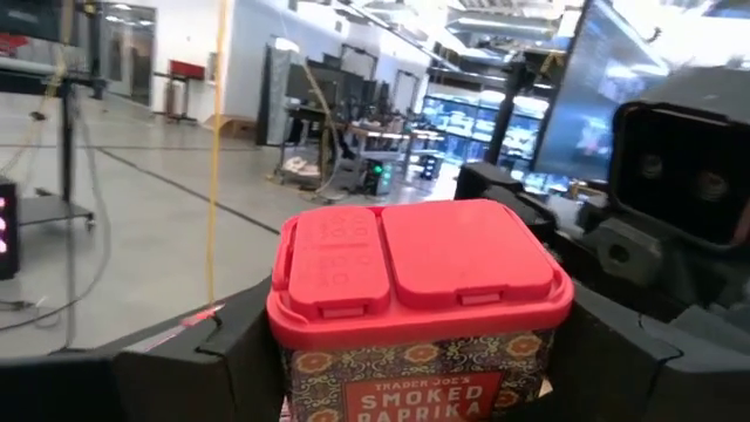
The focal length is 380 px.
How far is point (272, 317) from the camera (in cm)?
7.5
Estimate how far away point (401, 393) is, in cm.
8.7
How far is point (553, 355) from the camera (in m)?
0.090
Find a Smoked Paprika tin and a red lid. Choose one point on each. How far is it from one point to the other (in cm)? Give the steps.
Smoked Paprika tin: at (420, 298), depth ≈ 7.8 cm
Red lid: at (428, 271), depth ≈ 8.2 cm
Offset in the image plane ≈ 0.5 cm
Depth offset = 8.2 - 7.8 = 0.4 cm
Straight-line distance = sqrt(offset in the image plane^2 + depth offset^2) = sqrt(0.5^2 + 0.4^2) = 0.6 cm
